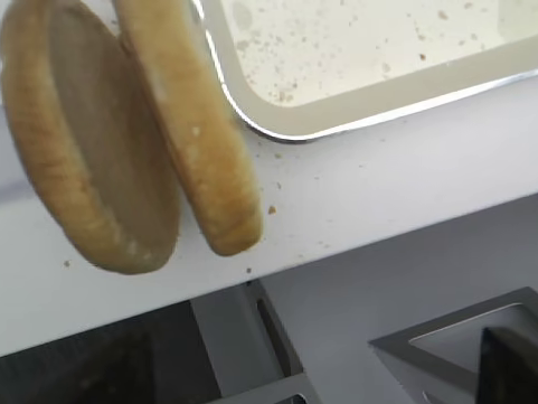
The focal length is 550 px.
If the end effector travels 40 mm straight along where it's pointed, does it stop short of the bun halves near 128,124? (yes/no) Yes.
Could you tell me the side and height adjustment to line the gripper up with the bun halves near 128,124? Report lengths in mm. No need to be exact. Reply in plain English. 58 mm left and 42 mm up to line up with the bun halves near 128,124.
